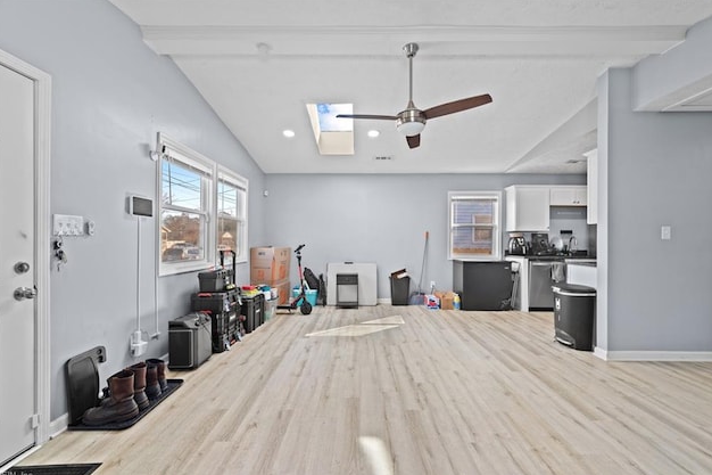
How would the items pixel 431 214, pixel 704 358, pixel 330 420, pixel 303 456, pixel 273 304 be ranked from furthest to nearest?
pixel 431 214, pixel 273 304, pixel 704 358, pixel 330 420, pixel 303 456

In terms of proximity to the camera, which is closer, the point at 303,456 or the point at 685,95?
the point at 303,456

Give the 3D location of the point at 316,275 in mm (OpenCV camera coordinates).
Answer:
(-748, 720, 6695)

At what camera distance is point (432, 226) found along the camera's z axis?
262 inches

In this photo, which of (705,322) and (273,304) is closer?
(705,322)

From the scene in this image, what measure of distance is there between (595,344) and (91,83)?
16.1ft

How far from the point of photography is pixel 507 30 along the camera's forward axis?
2784 mm

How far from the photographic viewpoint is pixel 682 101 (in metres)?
3.08

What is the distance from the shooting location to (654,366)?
125 inches

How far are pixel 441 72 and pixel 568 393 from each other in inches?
119

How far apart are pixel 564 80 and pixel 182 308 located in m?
4.55

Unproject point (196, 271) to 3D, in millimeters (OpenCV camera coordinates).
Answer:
(-1773, 379, 3889)

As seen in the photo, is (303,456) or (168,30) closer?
(303,456)

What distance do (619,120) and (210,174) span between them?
4431mm

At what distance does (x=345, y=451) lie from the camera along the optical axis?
185cm

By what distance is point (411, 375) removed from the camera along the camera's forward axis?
2.94 m

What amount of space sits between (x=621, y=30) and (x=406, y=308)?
4.58 m

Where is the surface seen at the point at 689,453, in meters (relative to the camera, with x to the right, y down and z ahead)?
(1.77, 1.15, 1.84)

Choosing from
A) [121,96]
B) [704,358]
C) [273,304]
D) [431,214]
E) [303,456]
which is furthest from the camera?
[431,214]

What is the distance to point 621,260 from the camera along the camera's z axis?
132 inches

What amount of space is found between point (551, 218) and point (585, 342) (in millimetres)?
3309

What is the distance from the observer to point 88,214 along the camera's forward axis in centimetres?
231

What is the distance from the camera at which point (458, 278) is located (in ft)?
20.4
